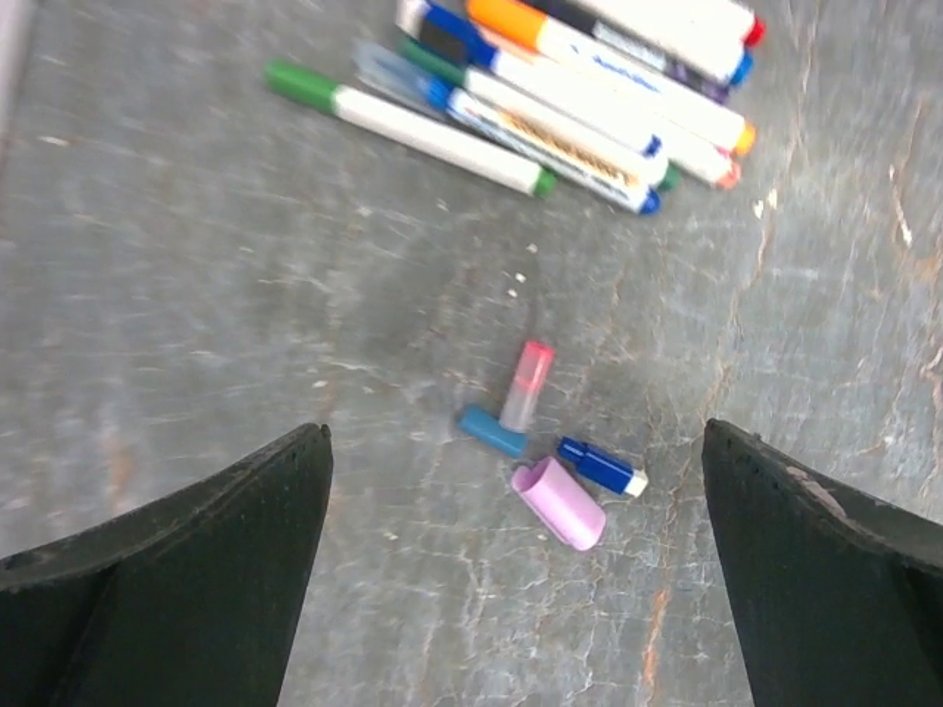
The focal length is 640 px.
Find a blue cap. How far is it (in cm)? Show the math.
Pixel: (479, 426)
Edge pixels: (463, 414), (523, 451)
Span in pixels = √((523 - 463)² + (451 - 414)²) = 70 px
Actual span ≈ 3.1 cm
Depth = focal length × actual span / span in pixels = 640 × 3.1 / 70 = 28.3 cm
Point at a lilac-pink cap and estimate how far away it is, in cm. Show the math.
Pixel: (553, 494)
Edge pixels: (542, 519), (579, 485)
Span in pixels = √((579 - 542)² + (519 - 485)²) = 50 px
Actual span ≈ 2.2 cm
Depth = focal length × actual span / span in pixels = 640 × 2.2 / 50 = 28.2 cm
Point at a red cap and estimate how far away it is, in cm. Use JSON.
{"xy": [753, 37], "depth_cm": 24.8}
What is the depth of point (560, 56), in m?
0.242
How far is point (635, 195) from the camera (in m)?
0.255
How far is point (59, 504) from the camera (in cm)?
30.4
